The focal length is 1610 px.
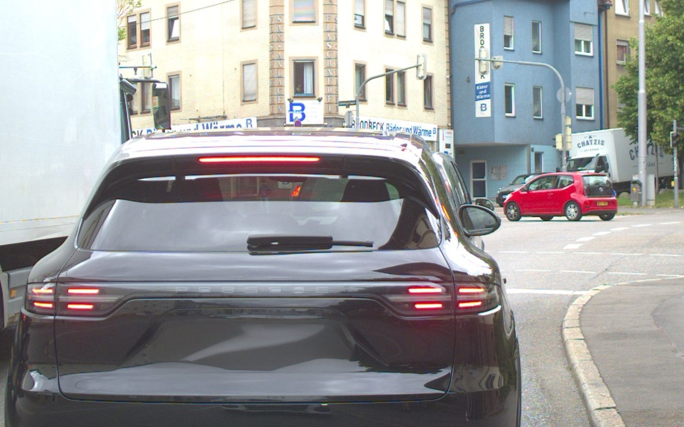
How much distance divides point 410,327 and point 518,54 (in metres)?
73.7

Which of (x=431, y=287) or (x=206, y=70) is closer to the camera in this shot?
(x=431, y=287)

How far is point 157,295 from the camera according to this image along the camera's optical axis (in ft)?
18.5

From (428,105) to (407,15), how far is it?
14.5 ft

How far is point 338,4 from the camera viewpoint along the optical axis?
69029 millimetres

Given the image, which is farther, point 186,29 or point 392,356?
point 186,29

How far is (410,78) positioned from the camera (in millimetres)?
74211

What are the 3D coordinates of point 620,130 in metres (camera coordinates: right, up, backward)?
(13.25, 3.96, -76.78)

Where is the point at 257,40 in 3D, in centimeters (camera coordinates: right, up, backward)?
(-372, 759, -7066)

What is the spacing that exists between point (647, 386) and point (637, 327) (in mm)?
3399

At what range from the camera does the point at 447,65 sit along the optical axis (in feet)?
254

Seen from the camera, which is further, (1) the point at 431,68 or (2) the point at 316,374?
(1) the point at 431,68

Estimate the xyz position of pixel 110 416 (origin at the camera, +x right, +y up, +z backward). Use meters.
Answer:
(-0.81, -0.71, -5.65)

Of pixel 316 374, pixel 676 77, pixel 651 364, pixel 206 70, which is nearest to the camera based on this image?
pixel 316 374

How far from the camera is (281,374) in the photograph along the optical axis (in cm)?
554

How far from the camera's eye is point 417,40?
7460 centimetres

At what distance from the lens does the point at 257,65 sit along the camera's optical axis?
232ft

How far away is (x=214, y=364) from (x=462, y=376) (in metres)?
0.86

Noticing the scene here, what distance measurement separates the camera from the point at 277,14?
6952 centimetres

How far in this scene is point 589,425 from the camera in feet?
30.2

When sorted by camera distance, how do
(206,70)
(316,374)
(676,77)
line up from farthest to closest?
(206,70)
(676,77)
(316,374)

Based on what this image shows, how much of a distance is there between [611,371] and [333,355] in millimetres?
5627

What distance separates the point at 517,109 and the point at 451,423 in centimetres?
7343
